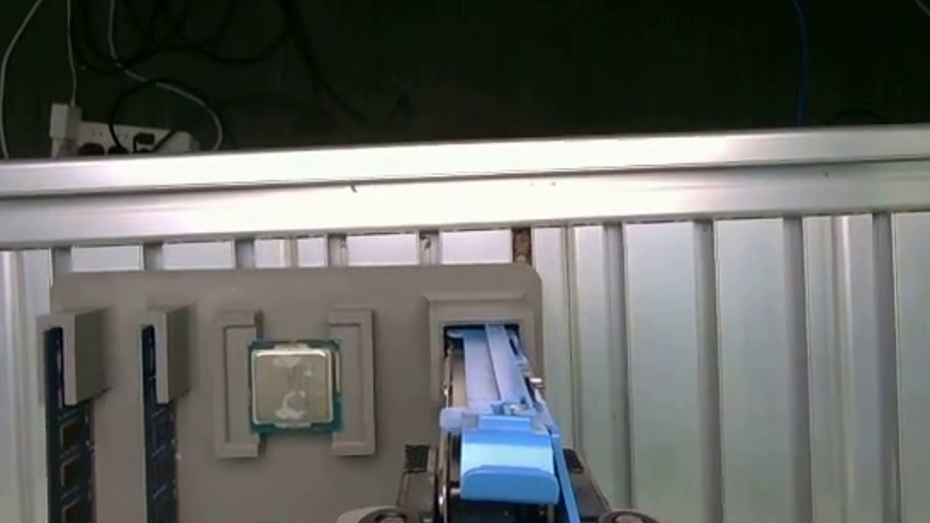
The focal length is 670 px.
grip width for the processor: 4 cm
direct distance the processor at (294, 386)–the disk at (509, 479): 17 cm
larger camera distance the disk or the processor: The processor
